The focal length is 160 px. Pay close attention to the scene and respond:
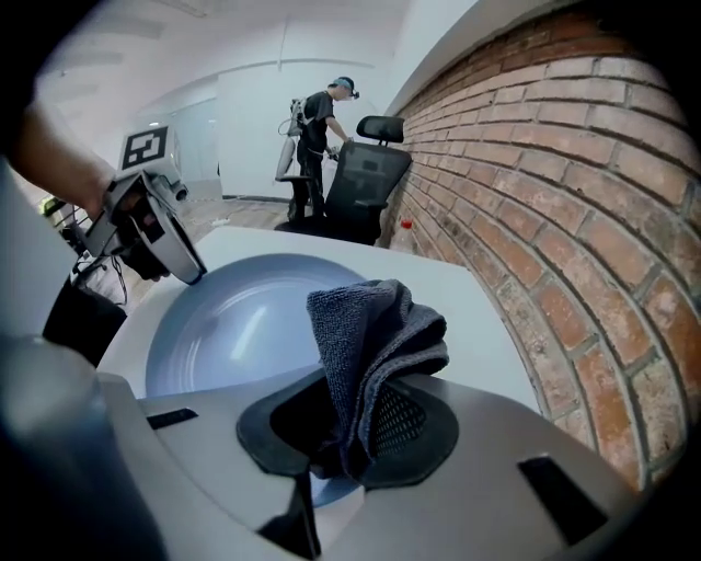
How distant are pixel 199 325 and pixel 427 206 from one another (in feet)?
2.517

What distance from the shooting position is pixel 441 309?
241 millimetres

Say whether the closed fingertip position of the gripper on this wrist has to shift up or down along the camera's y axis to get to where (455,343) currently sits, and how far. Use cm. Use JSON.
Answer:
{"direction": "down", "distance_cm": 3.6}

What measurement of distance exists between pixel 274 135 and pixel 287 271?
2660mm

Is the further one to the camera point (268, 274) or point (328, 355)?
point (268, 274)

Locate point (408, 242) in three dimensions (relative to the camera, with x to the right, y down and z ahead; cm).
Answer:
(18.1, -11.6, 49.8)

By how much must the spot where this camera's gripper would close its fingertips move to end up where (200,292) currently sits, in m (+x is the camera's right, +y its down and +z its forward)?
(-0.164, -0.039, 0.045)

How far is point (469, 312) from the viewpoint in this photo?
24.6 cm

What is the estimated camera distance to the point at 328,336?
3.00 inches

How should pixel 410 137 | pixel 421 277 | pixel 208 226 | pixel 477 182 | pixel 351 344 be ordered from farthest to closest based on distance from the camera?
pixel 208 226 > pixel 410 137 > pixel 477 182 > pixel 421 277 > pixel 351 344

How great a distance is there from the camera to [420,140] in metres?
0.742

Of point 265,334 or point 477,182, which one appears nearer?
point 265,334

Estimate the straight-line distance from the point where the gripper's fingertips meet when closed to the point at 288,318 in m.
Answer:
0.097

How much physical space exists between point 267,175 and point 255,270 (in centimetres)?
271.2

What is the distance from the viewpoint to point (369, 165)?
938 mm

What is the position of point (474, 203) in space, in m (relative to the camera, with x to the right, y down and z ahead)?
(0.326, -0.200, 0.351)

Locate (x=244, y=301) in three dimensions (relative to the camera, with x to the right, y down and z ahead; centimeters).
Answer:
(-12.8, 2.7, 17.9)

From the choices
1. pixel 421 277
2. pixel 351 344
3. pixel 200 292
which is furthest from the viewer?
pixel 421 277

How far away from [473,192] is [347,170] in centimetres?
91.0

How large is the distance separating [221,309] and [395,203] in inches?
46.58

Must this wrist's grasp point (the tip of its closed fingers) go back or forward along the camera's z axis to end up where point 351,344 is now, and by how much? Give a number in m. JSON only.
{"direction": "back", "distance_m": 0.031}

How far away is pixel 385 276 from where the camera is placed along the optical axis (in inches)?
10.74

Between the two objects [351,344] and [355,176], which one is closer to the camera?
[351,344]

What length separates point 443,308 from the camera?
243 millimetres

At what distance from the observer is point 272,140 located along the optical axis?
1.766 meters

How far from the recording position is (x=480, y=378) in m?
0.162

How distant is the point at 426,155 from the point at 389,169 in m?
0.272
